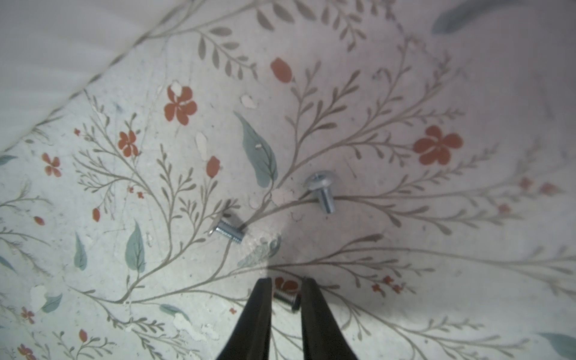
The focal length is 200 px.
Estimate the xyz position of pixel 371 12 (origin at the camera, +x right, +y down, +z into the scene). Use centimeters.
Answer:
(3.0, -5.3, 7.0)

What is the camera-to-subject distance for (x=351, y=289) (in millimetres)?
96

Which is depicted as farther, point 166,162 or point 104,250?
point 104,250

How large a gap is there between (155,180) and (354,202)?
0.100m

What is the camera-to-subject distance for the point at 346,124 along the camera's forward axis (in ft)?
0.262

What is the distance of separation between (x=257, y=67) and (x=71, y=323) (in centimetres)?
21.8

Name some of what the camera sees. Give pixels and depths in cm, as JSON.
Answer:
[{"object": "small screw", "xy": [285, 298], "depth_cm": 10.4}]

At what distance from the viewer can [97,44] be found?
74mm

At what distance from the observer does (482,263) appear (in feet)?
0.265

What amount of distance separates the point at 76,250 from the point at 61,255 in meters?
0.016

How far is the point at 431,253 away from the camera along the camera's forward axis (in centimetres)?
8.4

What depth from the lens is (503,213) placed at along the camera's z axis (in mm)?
75

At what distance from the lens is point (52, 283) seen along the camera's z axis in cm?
14.4

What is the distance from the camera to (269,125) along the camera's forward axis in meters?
0.086

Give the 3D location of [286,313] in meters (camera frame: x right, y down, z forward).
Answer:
(0.001, 0.068, 0.107)

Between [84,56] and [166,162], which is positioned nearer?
[84,56]

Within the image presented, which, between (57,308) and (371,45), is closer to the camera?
(371,45)

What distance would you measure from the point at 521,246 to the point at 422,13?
88 mm
